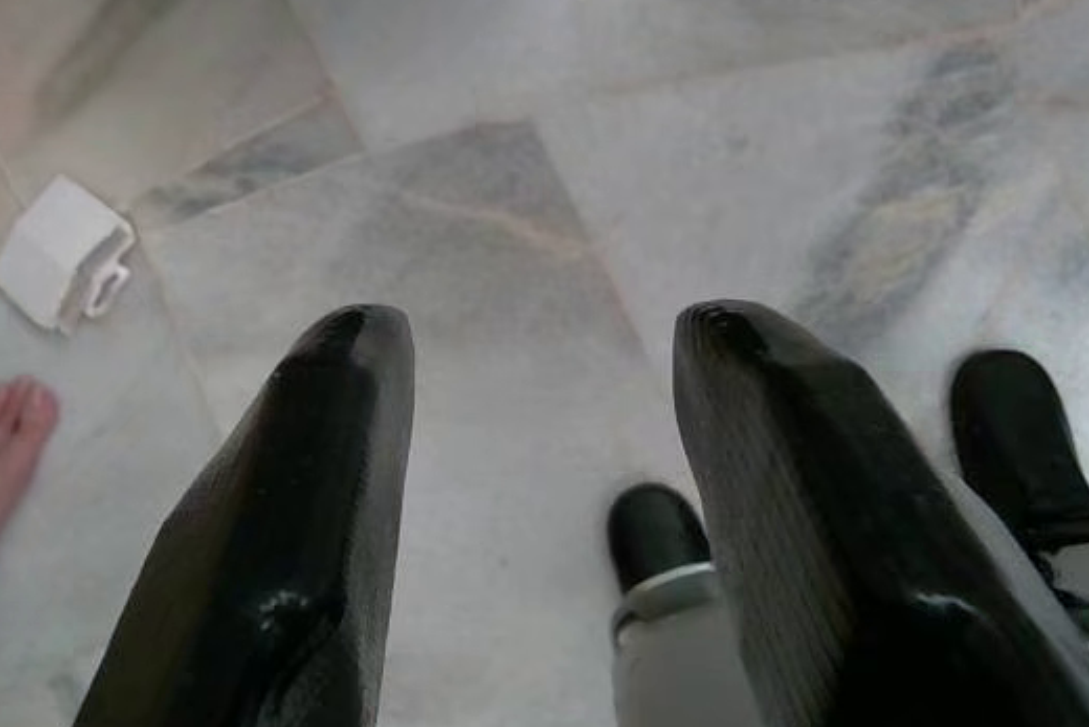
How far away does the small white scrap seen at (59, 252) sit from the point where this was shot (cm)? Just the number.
68.0
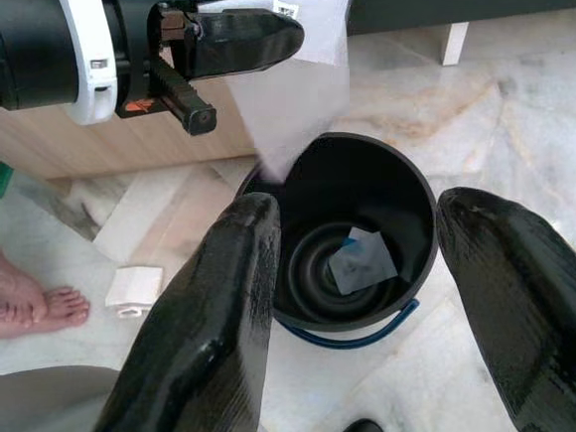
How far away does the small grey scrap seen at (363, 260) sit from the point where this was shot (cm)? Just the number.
78.2
